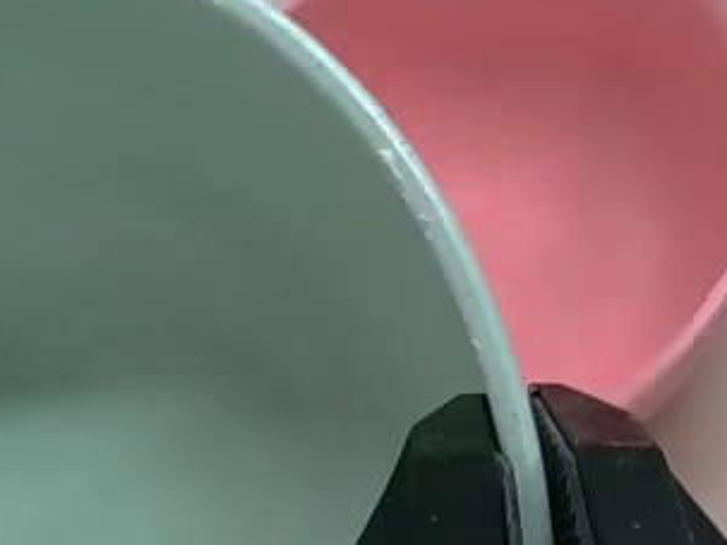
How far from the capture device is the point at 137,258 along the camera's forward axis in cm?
12.1

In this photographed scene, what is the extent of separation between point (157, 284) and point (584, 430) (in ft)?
0.212

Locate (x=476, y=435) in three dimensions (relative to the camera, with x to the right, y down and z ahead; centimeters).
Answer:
(0.9, 1.3, 7.5)

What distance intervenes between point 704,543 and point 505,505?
1.5 centimetres

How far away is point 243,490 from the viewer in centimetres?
11.8

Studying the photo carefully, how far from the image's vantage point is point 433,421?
0.254 ft

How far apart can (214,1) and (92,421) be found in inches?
2.74

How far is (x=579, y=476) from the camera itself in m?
0.071

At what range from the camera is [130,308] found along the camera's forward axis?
0.125 metres

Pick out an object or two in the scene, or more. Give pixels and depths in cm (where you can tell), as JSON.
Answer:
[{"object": "pink bowl", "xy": [581, 147]}, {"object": "green bowl", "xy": [20, 363], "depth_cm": 13.2}]

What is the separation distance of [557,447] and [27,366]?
0.276 feet

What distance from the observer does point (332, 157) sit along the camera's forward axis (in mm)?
83

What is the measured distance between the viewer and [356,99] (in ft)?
0.249

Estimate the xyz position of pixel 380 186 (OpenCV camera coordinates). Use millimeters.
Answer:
(2, -7, 80)

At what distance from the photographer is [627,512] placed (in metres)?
0.068
